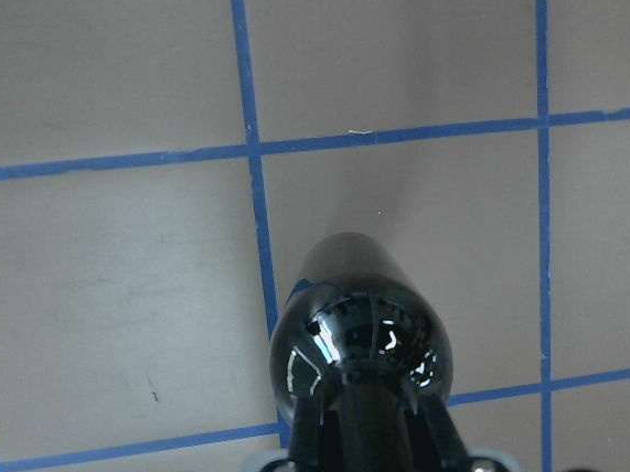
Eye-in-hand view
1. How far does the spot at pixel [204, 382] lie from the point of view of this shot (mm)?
431 millimeters
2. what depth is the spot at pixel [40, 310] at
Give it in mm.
409 millimeters
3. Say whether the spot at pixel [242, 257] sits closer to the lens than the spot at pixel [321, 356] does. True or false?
false
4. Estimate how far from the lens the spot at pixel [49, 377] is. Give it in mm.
418 millimeters
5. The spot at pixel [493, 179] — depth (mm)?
427 millimeters
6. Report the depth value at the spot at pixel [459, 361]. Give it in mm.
450 millimeters
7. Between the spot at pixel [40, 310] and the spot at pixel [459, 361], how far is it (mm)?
352 millimeters
